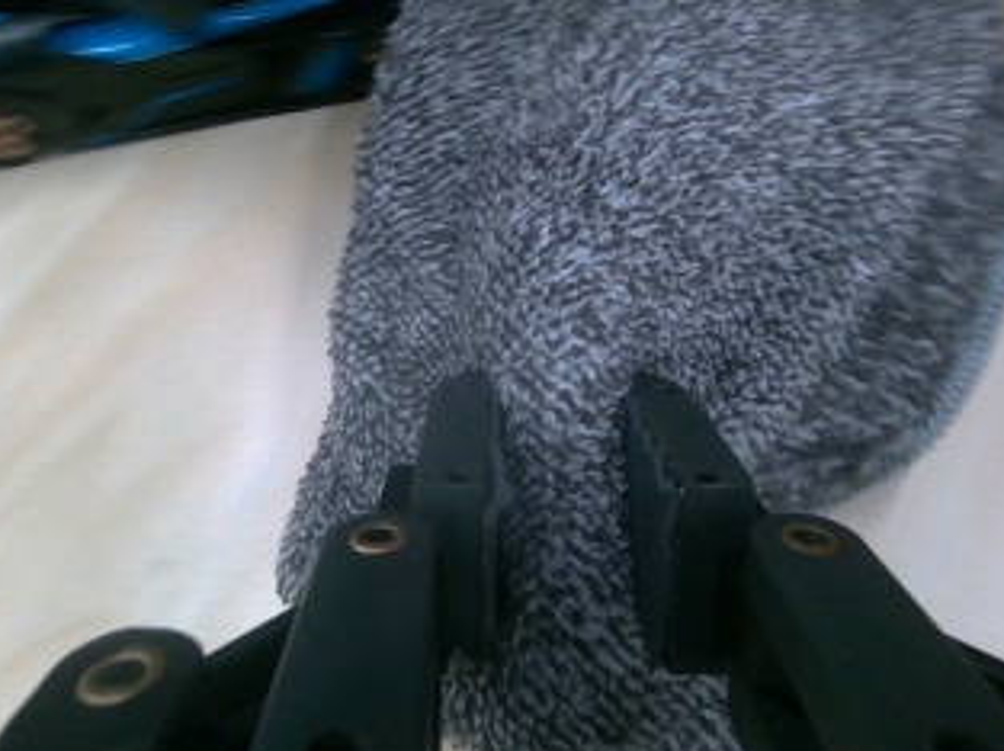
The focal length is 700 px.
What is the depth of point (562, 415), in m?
0.09
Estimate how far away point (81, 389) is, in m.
0.14
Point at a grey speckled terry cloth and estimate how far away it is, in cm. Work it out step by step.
Position in the image: (710, 194)
Endpoints: (335, 302), (942, 424)
Apparent size = √((942 − 335)² + (424 − 302)²) = 619 px
Real size ≈ 9.5 cm
Depth = focal length × real size ÷ apparent size = 700 × 9.5 ÷ 619 = 10.7 cm
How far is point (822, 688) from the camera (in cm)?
5.3
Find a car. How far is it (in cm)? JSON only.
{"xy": [17, 81], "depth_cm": 13.4}
